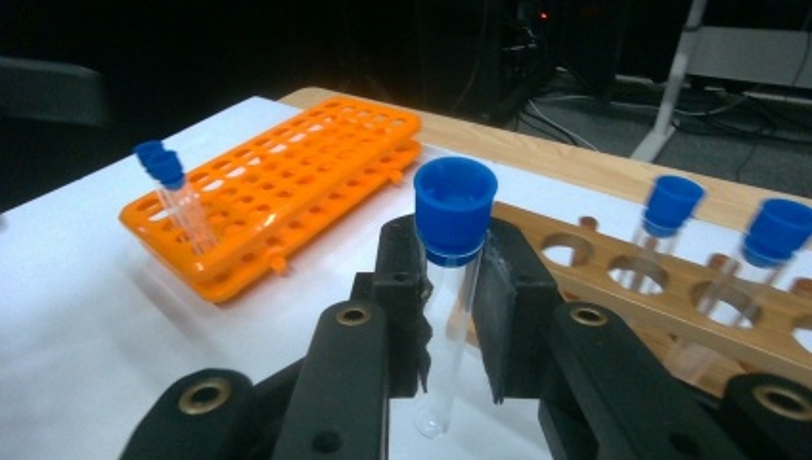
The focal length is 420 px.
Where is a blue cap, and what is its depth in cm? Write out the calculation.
Pixel: (454, 183)
Opposite edges: (455, 158), (455, 265)
Span in pixels = 265 - 158 = 107 px
Real span: about 2.0 cm
Depth = focal length * real span / span in pixels = 420 * 2.0 / 107 = 7.9 cm
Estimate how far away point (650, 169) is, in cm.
40.1
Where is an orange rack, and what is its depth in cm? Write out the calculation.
Pixel: (292, 179)
Opposite edges: (162, 261), (419, 124)
Span in pixels = sqrt((419 - 162)^2 + (261 - 124)^2) = 291 px
Real span: about 23.6 cm
Depth = focal length * real span / span in pixels = 420 * 23.6 / 291 = 34.1 cm
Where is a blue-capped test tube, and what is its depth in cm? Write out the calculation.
Pixel: (159, 160)
Opposite edges: (150, 142), (204, 250)
Span in pixels = sqrt((204 - 150)^2 + (250 - 142)^2) = 121 px
Real span: about 7.3 cm
Depth = focal length * real span / span in pixels = 420 * 7.3 / 121 = 25.3 cm
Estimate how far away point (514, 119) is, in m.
1.82
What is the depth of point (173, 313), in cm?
30.1
